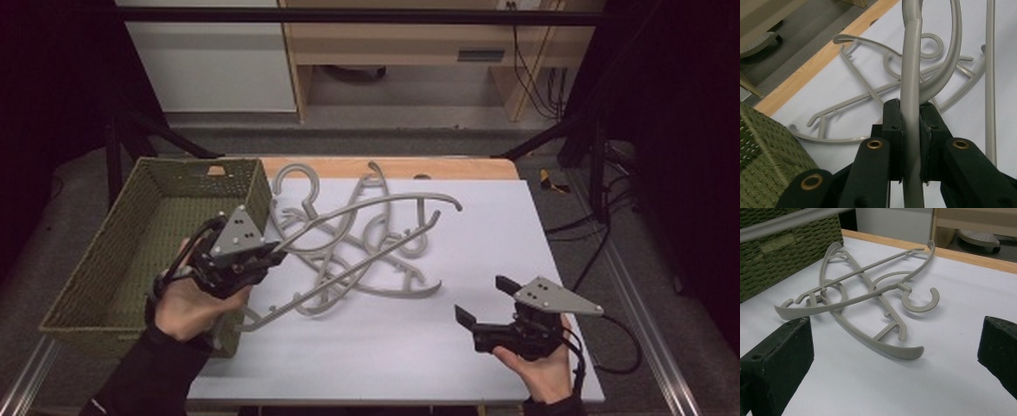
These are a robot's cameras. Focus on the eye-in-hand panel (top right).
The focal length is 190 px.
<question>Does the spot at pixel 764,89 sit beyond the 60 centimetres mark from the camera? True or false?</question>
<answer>True.</answer>
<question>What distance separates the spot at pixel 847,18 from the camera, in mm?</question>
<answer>1611</answer>
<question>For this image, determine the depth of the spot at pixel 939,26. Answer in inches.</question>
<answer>16.8</answer>
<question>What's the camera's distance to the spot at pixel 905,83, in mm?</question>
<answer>95</answer>
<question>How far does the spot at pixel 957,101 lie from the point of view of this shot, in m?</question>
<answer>0.322</answer>
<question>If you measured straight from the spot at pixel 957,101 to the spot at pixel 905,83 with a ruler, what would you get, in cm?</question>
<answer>25.9</answer>
